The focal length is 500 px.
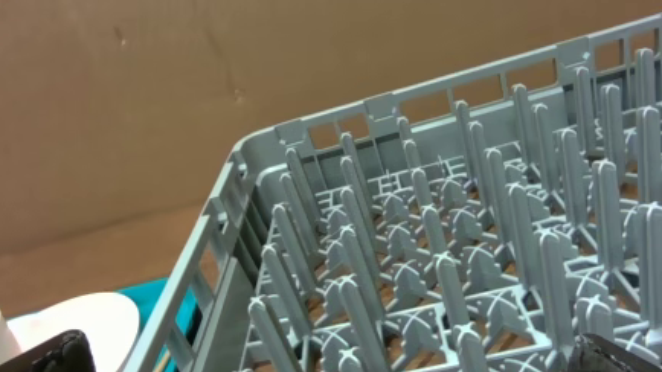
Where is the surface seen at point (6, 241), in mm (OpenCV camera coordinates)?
(-465, 80, 704)

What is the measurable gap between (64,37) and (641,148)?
0.590 metres

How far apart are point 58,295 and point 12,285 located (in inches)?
4.29

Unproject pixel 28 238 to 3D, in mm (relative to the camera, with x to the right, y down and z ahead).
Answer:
(-431, 75, 699)

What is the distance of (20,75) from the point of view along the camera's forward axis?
1.933 ft

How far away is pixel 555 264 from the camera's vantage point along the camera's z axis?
263 millimetres

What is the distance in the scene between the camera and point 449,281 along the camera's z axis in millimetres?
264

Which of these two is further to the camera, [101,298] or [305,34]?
[305,34]

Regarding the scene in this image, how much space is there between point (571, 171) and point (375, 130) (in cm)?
19.4

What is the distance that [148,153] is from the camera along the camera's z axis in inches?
24.84

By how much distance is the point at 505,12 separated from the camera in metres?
0.543

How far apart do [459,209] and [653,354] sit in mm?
198

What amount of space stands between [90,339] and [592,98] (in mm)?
495

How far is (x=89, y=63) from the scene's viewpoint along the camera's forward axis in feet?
1.899

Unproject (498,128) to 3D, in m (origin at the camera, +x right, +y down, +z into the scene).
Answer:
(0.164, -0.056, 0.485)

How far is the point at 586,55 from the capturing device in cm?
45.4

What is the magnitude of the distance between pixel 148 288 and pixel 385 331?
9.50 inches

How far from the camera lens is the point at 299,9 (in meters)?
0.546

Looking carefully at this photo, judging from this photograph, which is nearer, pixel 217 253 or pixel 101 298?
pixel 217 253

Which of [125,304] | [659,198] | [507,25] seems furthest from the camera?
[507,25]

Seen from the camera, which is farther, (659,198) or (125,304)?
(125,304)

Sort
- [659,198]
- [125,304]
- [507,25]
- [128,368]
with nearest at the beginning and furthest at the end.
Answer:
[128,368], [659,198], [125,304], [507,25]

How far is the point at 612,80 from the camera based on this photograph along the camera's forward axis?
0.456 meters
